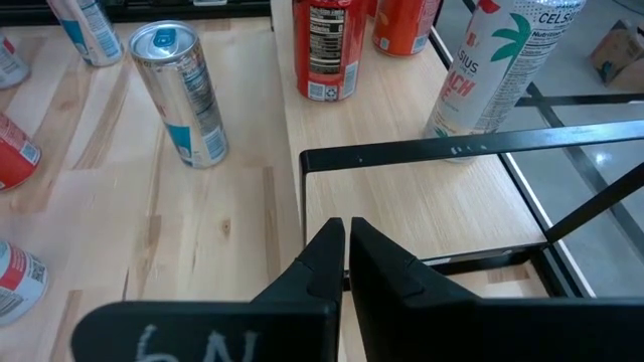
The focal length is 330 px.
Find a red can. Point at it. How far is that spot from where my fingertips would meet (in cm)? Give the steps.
Where the fingertips would meet: at (351, 233), depth ~ 10.9 cm
Red can: at (329, 20), depth ~ 25.8 cm
Ahead = object depth - fingertip depth = 25.8 - 10.9 = 14.9 cm
Right of the fingertips ~ -0.3 cm
Down from the fingertips ~ -14.3 cm
Total distance = sqrt(ahead**2 + right**2 + down**2) = sqrt(14.9**2 + (-0.3)**2 + (-14.3)**2) = 20.7 cm
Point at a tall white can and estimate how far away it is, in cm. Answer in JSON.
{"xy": [517, 28], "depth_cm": 19.4}
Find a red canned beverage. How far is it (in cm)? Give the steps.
Location: (406, 16)
Opposite edges: (374, 28), (430, 28)
Apparent size = 430 - 374 = 56 px
Physical size ~ 6.1 cm
Distance from the camera = focal length * physical size / apparent size = 330 * 6.1 / 56 = 35.9 cm
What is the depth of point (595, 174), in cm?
138.9
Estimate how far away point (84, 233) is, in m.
0.296
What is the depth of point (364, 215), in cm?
26.7
